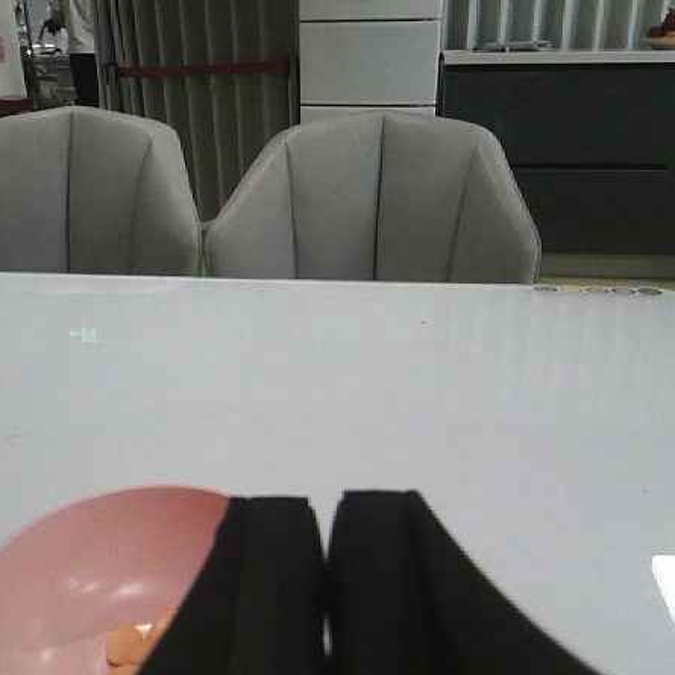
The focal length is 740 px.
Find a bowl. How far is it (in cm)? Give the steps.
Location: (116, 560)
Edges: (14, 534), (146, 624)
Span in pixels = sqrt((146 - 14)^2 + (624 - 534)^2) = 160 px
True span ≈ 7.7 cm
Depth = focal length * true span / span in pixels = 740 * 7.7 / 160 = 35.6 cm
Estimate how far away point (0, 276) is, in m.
0.923
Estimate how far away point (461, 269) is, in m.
1.090
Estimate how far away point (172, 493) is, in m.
0.381
